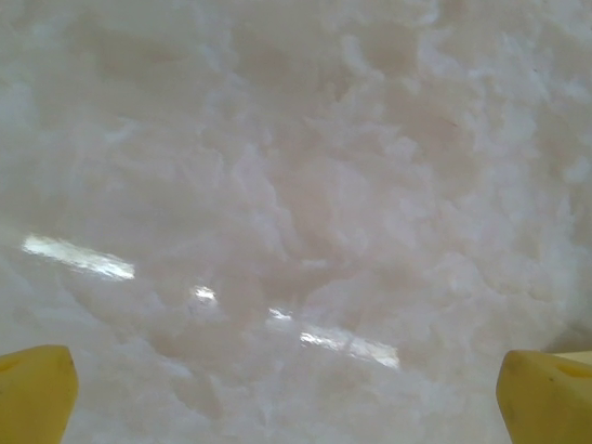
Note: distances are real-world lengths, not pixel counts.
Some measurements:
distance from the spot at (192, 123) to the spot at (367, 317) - 5.5in
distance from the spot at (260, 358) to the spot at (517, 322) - 6.5in
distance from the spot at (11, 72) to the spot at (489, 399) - 12.3in
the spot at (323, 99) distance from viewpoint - 9.4in
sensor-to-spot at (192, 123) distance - 8.4in
